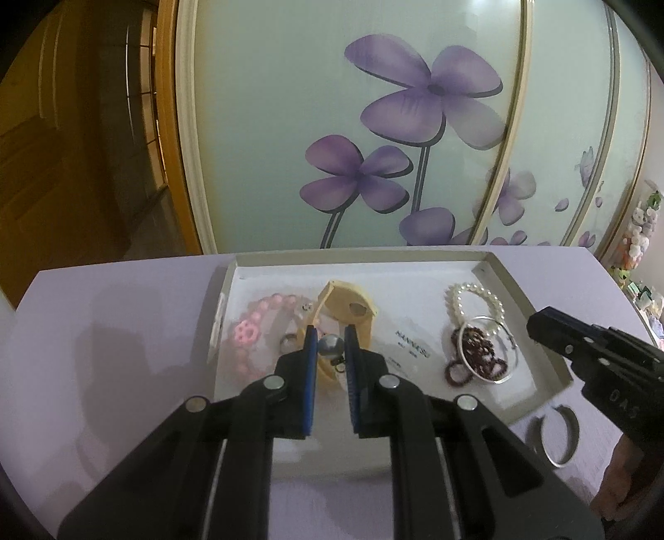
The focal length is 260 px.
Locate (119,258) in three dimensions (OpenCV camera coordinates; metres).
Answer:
(-1.465, -0.087, 1.311)

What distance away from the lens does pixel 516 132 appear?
1.643 feet

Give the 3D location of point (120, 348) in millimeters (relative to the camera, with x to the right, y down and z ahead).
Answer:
(-191, 70, 164)

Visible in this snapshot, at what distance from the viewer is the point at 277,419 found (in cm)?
6.7

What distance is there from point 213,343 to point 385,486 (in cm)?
15.1

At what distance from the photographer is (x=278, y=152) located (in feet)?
1.659

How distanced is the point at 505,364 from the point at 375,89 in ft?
1.766

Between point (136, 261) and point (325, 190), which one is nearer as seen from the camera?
point (136, 261)

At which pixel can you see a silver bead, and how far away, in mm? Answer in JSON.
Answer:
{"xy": [331, 345], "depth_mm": 120}

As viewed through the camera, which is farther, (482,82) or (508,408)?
(482,82)

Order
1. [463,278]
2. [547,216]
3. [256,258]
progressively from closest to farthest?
[256,258] < [463,278] < [547,216]

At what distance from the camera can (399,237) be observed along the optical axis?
720 mm

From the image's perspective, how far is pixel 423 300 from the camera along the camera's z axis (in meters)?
0.237

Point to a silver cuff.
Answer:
(554, 434)

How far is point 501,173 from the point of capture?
0.592m

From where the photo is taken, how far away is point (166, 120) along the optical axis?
0.372 metres

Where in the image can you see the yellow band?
(349, 310)

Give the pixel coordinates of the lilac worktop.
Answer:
(108, 316)

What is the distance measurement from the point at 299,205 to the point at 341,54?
372 mm

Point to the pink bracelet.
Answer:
(249, 328)

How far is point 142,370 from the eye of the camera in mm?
155

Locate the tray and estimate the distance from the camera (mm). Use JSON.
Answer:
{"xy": [513, 287], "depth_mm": 233}
